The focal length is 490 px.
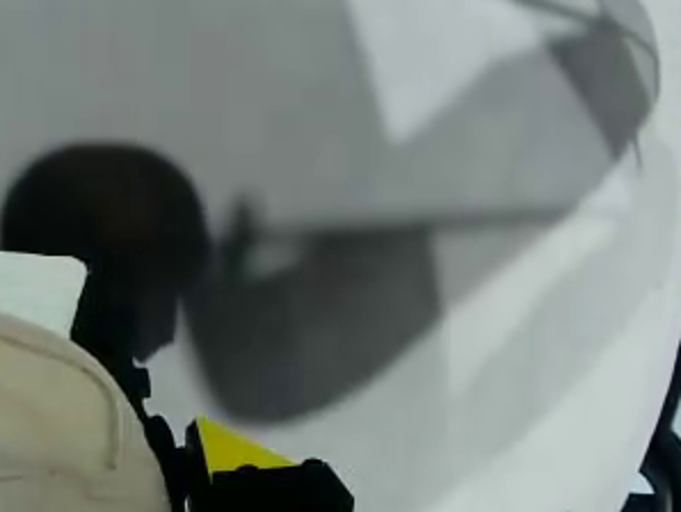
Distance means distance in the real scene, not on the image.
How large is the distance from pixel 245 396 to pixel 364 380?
0.058m

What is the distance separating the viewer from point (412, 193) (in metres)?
0.211

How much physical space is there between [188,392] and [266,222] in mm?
69

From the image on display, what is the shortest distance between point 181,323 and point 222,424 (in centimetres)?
4.8

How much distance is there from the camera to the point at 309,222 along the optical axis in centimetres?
18.5

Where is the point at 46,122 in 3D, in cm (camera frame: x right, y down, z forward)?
(-8.9, -4.3, 12.7)

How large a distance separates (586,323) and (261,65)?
29.8cm

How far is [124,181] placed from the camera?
144 mm

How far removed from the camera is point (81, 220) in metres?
0.138

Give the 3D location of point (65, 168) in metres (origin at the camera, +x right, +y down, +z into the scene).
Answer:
(-0.085, -0.028, 0.133)

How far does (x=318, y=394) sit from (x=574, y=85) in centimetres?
25.0

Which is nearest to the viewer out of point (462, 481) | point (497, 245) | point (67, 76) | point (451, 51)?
point (67, 76)

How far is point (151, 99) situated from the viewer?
0.474 feet

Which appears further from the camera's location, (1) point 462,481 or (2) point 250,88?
(1) point 462,481

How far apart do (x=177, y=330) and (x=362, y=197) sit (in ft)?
0.293

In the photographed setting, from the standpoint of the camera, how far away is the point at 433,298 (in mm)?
229

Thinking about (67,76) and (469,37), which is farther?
(469,37)

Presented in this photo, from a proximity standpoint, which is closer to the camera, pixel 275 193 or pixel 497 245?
pixel 275 193

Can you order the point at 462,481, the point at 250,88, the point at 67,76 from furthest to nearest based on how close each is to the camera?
the point at 462,481 > the point at 250,88 > the point at 67,76

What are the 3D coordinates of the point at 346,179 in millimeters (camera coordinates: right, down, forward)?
(3, -30, 191)

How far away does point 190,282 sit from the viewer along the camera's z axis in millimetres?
162

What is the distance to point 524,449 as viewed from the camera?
0.317 m

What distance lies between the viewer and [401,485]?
0.812 feet
